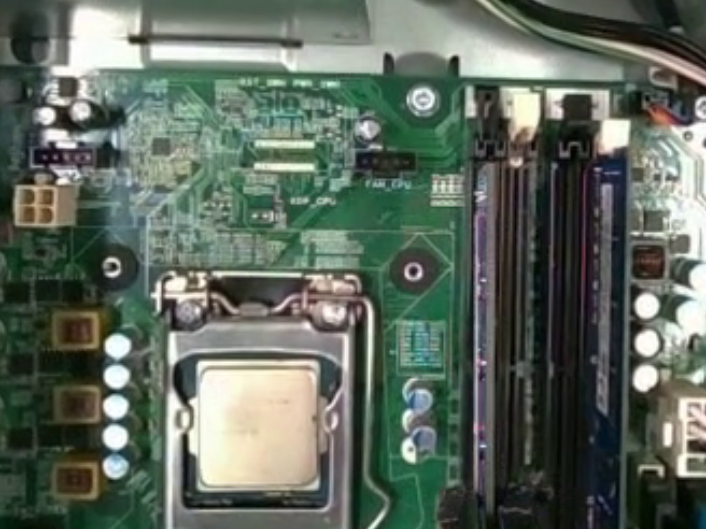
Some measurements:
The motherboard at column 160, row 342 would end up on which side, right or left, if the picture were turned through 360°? left
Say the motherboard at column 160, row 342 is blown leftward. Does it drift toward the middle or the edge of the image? the edge
